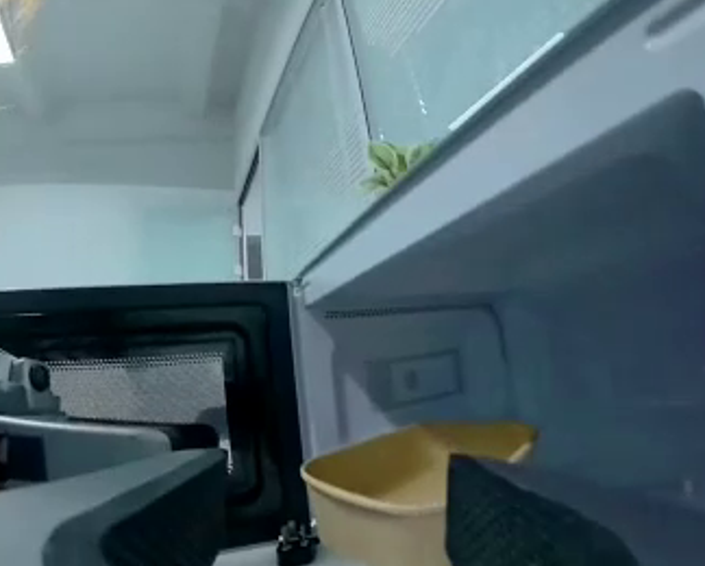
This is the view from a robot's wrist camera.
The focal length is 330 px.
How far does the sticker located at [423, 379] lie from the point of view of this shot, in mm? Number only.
348
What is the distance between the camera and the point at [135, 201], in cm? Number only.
226.6
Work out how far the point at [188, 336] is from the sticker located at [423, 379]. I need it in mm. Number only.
243
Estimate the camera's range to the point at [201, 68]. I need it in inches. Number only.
88.8
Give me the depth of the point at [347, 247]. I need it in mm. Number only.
203
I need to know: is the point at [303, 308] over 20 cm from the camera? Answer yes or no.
Yes.
